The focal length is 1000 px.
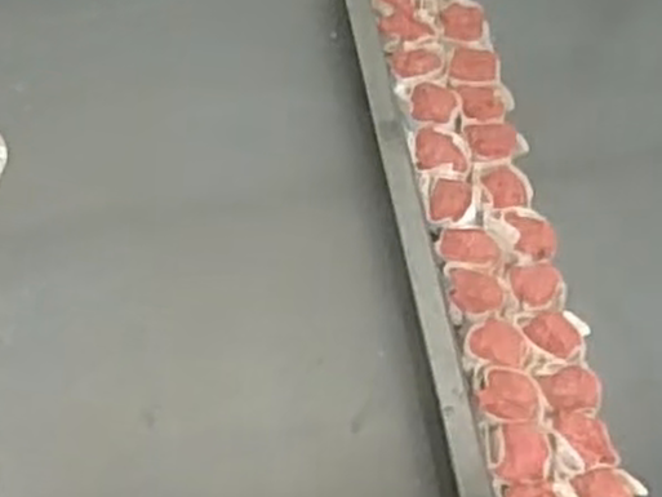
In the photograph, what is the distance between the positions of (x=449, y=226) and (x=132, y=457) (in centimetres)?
21.2

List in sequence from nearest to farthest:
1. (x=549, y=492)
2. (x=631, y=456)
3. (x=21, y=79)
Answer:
(x=549, y=492), (x=631, y=456), (x=21, y=79)

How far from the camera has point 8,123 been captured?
23.99 inches

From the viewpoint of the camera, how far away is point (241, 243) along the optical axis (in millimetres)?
575

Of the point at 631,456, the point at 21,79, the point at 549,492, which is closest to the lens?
the point at 549,492

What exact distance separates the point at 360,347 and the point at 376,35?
18.5 cm

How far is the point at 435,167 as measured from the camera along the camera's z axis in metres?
0.577

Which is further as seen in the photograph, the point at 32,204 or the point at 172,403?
the point at 32,204

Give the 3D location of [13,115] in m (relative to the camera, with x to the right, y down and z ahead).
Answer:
(-0.198, -0.083, 0.612)

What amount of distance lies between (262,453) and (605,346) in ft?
0.661

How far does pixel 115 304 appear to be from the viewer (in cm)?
55.6

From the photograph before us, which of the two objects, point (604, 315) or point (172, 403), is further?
point (604, 315)

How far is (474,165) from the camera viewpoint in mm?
578

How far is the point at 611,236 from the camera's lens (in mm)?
626

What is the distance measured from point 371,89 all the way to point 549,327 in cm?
16.5

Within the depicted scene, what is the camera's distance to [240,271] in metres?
0.567

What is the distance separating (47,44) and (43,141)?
0.073 meters

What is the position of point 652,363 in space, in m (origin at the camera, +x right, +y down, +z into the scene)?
(0.174, 0.062, 0.561)

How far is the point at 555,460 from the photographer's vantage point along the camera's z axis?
19.72 inches

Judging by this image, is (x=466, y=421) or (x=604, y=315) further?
(x=604, y=315)

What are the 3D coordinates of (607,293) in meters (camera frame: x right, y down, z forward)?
(0.160, 0.026, 0.598)

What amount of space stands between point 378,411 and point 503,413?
0.069 meters

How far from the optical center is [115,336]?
21.53 inches
